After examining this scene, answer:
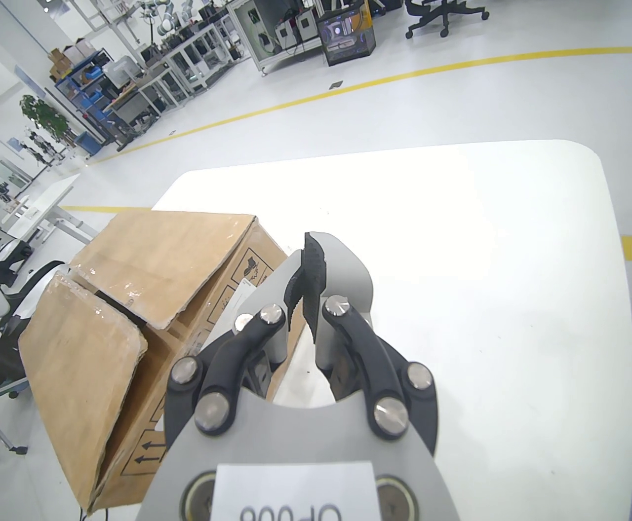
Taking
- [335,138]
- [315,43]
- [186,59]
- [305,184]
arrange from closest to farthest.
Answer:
[305,184] → [335,138] → [315,43] → [186,59]

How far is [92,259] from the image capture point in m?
0.305

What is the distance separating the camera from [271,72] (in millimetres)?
3095

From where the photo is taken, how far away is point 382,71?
1.929m

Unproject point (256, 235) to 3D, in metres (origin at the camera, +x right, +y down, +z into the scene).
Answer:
(-0.047, -0.015, 0.219)

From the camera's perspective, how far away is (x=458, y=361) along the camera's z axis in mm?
225

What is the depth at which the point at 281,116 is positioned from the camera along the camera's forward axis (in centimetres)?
220.7

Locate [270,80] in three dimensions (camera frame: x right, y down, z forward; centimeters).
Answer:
(-46.6, -215.6, 291.8)

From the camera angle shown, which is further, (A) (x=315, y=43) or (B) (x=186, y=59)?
(B) (x=186, y=59)

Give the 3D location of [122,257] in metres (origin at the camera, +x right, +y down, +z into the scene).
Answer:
(-0.218, 0.008, 0.274)

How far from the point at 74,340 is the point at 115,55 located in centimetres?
633.5

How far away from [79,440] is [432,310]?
1.072 ft

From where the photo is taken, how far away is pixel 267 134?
2.114 meters

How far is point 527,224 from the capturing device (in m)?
0.263

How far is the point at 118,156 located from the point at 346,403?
5.465 meters

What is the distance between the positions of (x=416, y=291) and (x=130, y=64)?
614.7cm

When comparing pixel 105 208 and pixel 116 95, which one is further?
pixel 116 95

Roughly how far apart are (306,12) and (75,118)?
15.640 feet

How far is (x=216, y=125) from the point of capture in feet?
9.188

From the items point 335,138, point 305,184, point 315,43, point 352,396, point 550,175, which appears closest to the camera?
point 352,396

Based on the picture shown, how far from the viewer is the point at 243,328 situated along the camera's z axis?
0.081 metres

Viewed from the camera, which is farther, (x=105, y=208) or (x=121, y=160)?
(x=121, y=160)

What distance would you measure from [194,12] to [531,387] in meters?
6.151
